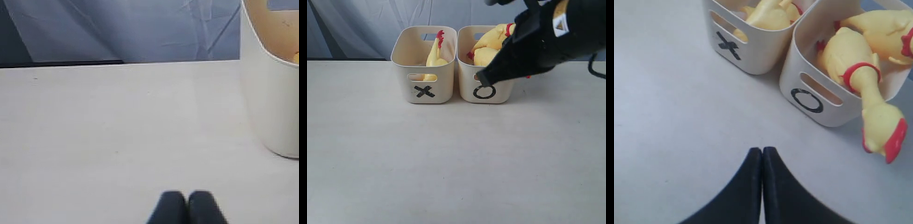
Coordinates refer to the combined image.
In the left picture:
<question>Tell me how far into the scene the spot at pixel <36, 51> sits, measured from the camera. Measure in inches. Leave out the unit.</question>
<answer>42.0</answer>
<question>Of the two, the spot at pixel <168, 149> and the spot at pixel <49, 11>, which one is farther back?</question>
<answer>spot at pixel <49, 11></answer>
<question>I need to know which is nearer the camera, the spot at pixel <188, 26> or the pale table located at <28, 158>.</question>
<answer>pale table located at <28, 158></answer>
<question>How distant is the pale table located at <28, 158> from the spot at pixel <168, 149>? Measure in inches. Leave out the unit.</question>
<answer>6.8</answer>
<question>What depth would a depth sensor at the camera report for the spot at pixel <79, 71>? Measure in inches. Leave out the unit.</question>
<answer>29.0</answer>
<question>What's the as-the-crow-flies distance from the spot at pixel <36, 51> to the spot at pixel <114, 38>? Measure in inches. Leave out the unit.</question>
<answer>8.5</answer>
